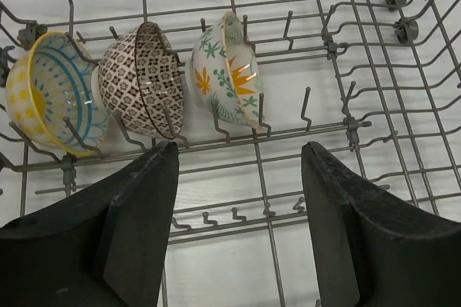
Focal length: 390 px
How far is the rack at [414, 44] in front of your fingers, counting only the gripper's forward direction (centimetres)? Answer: about 28.0 cm
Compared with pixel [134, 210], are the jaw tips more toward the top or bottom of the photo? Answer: top
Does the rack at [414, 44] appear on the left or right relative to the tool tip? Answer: right
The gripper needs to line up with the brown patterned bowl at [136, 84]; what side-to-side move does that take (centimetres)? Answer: left: 9.3 cm
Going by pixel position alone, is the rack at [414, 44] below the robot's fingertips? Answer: no
